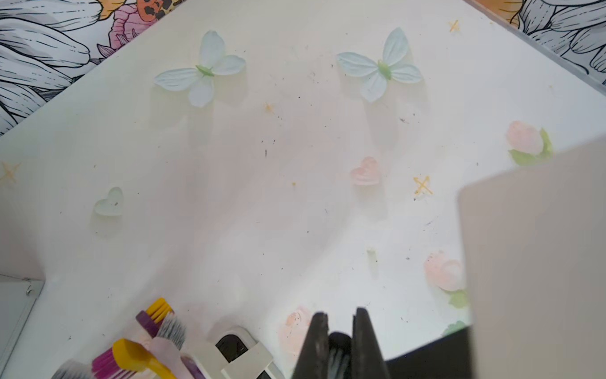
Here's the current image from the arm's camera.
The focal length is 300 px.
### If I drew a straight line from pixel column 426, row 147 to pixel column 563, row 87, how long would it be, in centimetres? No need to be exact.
20

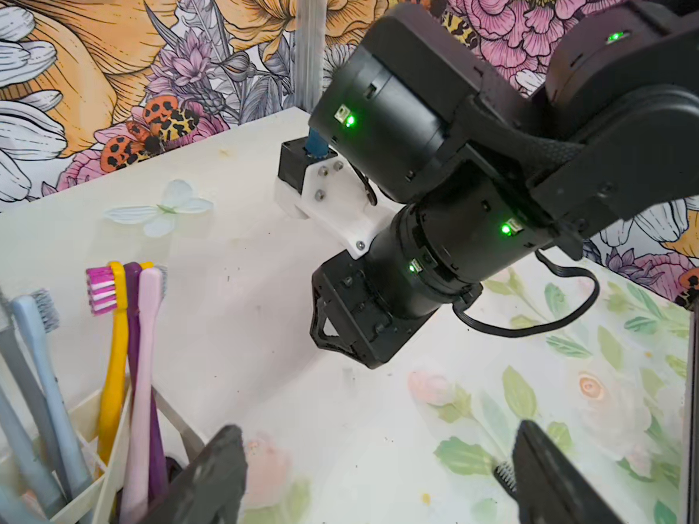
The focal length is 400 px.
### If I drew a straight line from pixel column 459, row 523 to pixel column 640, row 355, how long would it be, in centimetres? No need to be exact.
28

